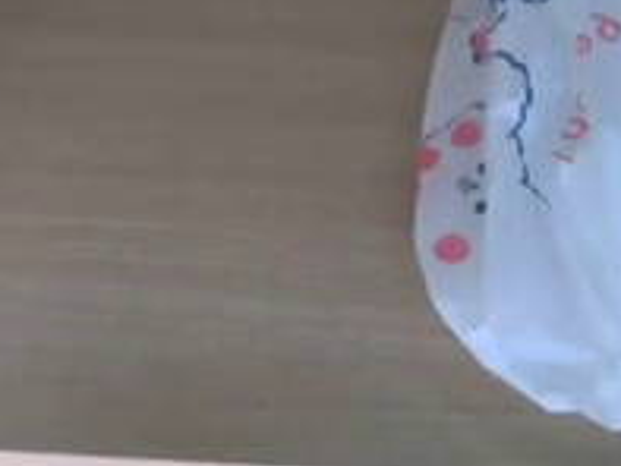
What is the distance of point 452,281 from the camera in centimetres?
49.5

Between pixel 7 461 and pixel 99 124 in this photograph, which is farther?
pixel 99 124

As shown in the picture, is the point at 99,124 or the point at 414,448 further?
the point at 99,124

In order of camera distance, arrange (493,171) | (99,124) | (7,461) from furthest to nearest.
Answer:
(99,124) > (493,171) > (7,461)

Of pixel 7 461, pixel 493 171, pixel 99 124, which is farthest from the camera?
pixel 99 124

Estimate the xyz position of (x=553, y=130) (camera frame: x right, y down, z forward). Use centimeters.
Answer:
(10.5, -4.5, 49.2)

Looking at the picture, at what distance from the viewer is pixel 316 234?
54.6cm

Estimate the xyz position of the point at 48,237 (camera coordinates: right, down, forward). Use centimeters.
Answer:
(-13.3, 0.3, 51.9)

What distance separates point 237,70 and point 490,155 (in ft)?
0.55

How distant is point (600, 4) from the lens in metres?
0.49

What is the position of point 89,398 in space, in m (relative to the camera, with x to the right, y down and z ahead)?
(-0.102, 0.076, 0.470)

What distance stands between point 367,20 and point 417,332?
218mm

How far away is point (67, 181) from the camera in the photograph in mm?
541

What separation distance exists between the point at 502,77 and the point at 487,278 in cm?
9.8

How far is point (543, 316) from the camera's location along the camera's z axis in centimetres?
47.9

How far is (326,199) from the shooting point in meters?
0.56

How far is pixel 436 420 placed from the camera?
491mm

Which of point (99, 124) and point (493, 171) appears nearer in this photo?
point (493, 171)

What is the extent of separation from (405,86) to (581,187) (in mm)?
170

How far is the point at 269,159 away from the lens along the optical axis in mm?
571

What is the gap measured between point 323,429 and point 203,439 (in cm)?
5.4

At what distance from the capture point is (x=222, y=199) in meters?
0.55

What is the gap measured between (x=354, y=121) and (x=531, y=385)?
19.1 centimetres
